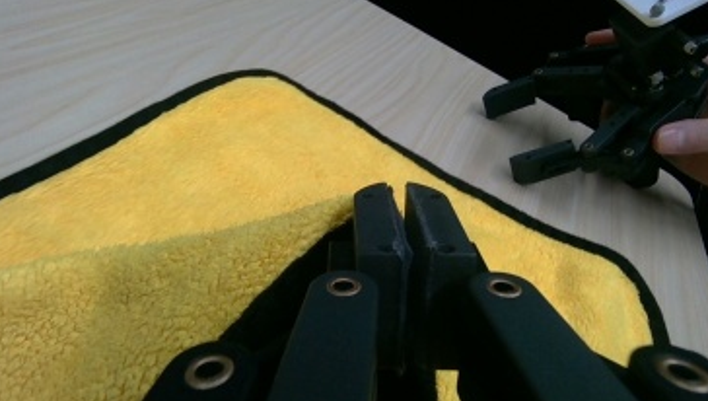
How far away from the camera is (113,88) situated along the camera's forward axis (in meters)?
0.226

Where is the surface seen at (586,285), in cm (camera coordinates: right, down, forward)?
(12.7, 4.6, 22.9)

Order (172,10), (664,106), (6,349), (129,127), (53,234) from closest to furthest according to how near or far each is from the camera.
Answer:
(6,349) → (53,234) → (129,127) → (664,106) → (172,10)

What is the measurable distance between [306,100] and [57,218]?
0.154 meters

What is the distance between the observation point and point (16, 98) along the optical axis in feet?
0.657

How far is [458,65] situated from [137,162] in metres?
0.309

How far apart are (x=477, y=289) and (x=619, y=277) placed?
217 mm

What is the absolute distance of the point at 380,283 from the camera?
8.1 cm

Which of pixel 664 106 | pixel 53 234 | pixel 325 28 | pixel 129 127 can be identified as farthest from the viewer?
pixel 325 28

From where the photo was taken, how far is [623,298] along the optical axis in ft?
0.757

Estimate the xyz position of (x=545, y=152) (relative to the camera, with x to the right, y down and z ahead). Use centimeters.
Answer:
(12.5, -3.1, 27.2)

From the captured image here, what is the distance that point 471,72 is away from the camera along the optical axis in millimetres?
398

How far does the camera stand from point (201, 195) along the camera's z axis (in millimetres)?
196

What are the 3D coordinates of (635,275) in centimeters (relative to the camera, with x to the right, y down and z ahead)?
(16.6, 4.4, 24.6)

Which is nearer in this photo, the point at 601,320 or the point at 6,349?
the point at 6,349

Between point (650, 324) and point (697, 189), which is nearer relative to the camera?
point (650, 324)

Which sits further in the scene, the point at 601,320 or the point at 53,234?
the point at 601,320

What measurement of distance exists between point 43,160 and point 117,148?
0.029m

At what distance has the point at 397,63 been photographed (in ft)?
1.188

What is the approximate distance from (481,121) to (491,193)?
88mm

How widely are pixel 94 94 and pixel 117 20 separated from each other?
0.082 metres

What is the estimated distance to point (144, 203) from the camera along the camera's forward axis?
0.601ft

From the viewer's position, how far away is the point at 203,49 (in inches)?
10.95
